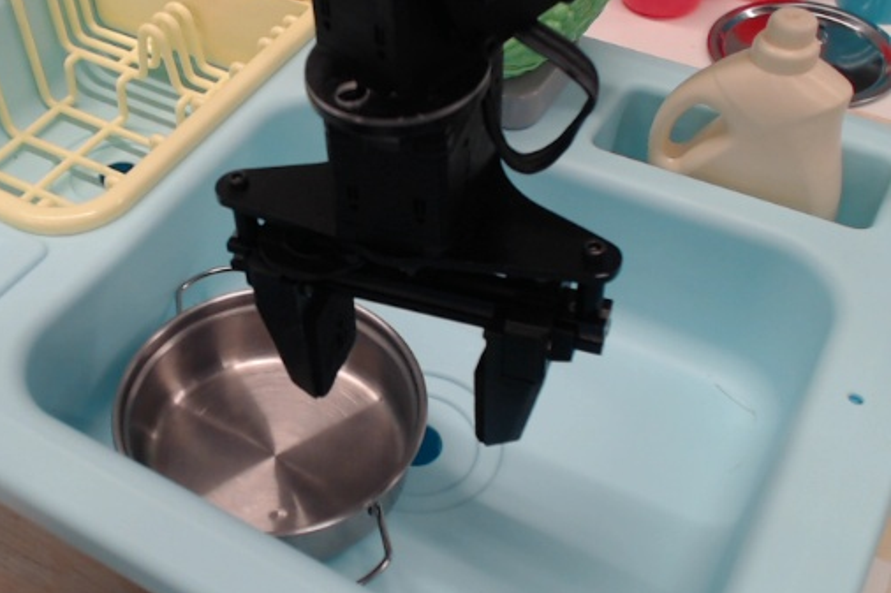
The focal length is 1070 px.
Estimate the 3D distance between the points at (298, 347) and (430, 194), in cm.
7.3
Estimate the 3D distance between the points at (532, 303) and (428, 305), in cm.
2.9
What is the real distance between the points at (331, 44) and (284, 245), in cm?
6.8
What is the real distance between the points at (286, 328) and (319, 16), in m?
0.094
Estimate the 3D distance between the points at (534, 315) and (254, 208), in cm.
7.3
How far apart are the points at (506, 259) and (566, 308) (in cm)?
2.3
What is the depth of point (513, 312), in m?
0.253
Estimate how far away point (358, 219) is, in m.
0.250
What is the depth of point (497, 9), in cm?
20.6
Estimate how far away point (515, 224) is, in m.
0.254
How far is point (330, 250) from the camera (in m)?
0.280
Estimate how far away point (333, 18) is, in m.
0.217
